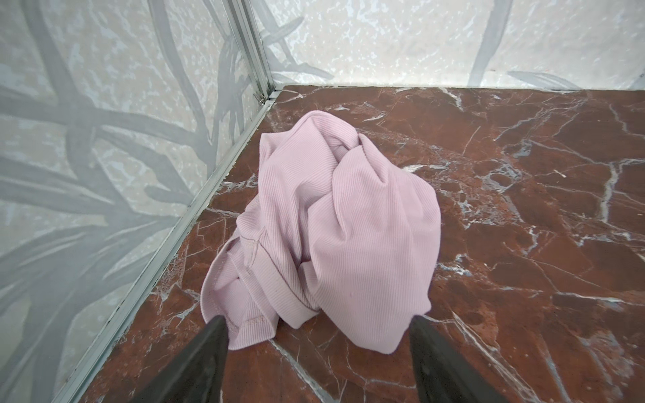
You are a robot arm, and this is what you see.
How far past the fingertips, in the pointing direction, is the dusty-rose cloth at (332, 245)? Answer in a sentence. Answer: The along-axis distance from the fingertips to the dusty-rose cloth at (332, 245) works out to 65mm.
L/R offset to the dusty-rose cloth at (332, 245) from the tips? Answer in a sentence. Answer: Compared with the fingertips, the dusty-rose cloth at (332, 245) sits off to the side by 9mm right.
